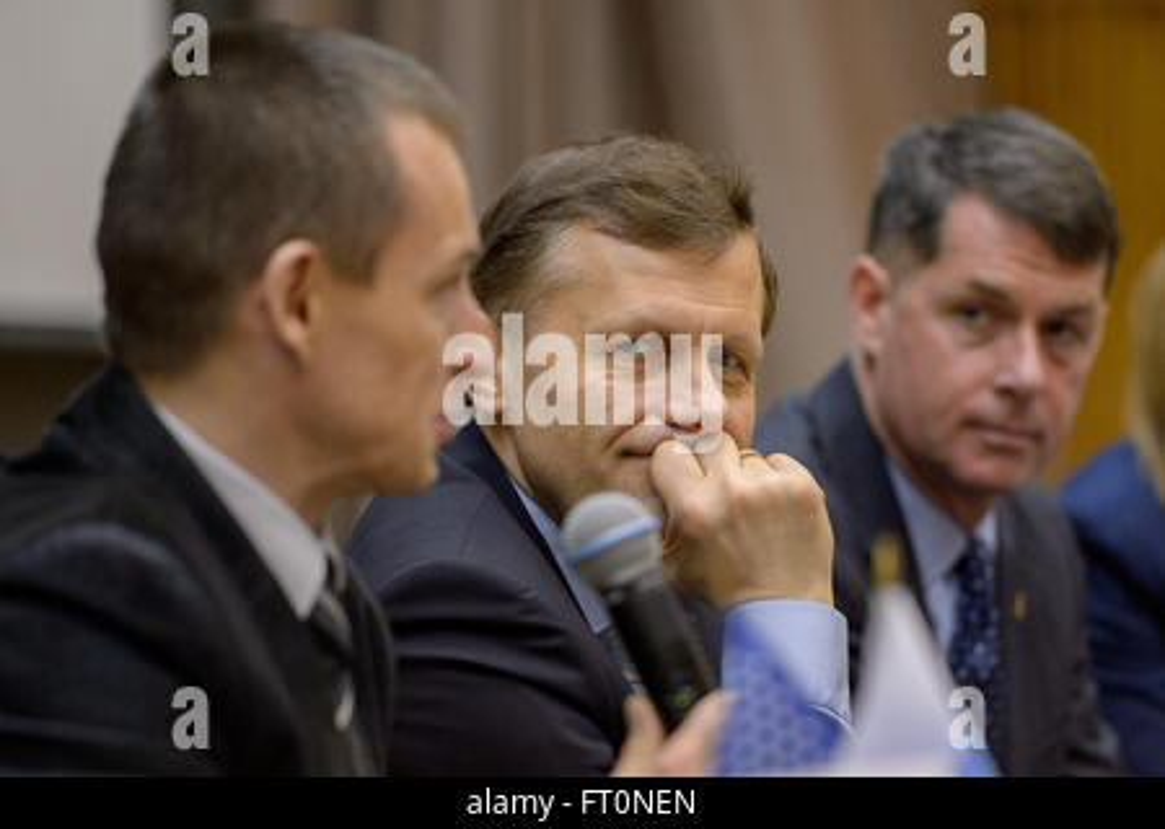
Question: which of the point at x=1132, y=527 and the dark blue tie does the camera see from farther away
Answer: point at x=1132, y=527

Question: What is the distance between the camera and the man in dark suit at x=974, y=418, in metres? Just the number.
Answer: 1.86

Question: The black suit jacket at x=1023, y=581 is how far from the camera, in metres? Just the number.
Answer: 1.87

